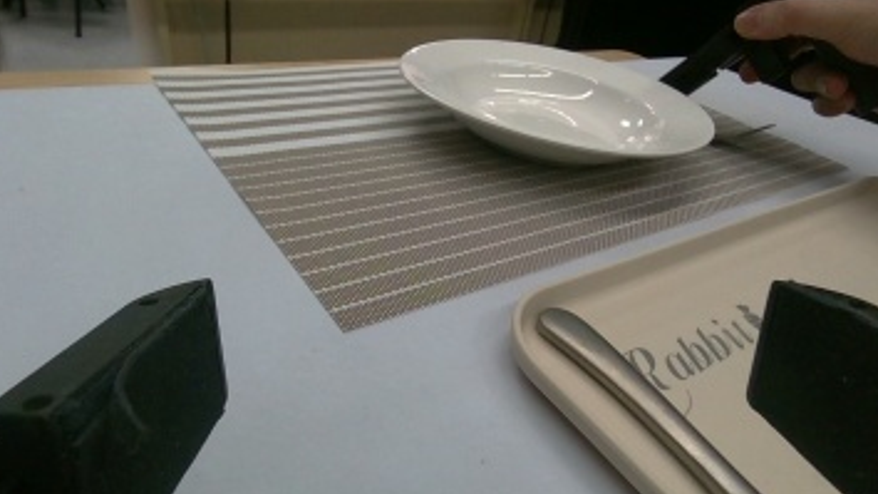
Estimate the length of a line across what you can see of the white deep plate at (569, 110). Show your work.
Real span ≈ 19.8 cm
Opposite edges: (399, 66), (705, 142)
Span in the image = √((705 - 399)² + (142 - 66)²) = 315 px
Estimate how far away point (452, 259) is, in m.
0.248
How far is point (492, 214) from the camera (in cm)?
28.7
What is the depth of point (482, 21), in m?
1.878
